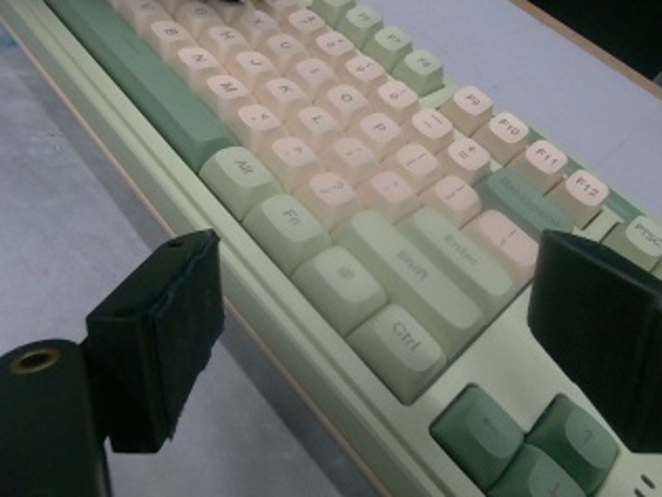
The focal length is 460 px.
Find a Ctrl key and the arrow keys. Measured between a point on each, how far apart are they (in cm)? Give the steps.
Ctrl key: at (399, 349), depth ≈ 11.6 cm
Arrow keys: at (570, 443), depth ≈ 11.2 cm
Offset in the image plane ≈ 4.8 cm
Depth offset = 11.6 − 11.2 = 0.4 cm
Distance = √(offset in the image plane² + depth offset²) = √(4.8² + 0.4²) = 4.8 cm
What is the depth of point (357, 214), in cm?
13.9
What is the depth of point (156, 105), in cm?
15.1
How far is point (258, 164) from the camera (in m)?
0.14
